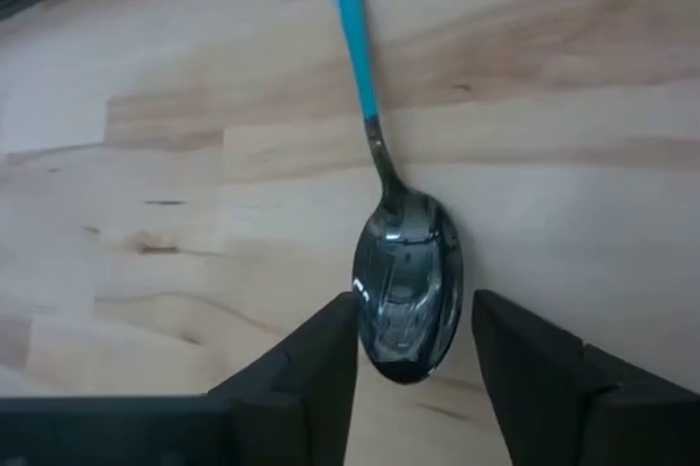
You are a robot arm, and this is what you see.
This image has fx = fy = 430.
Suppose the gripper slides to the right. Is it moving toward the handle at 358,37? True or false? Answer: False
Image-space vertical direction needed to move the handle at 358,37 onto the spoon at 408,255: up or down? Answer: down
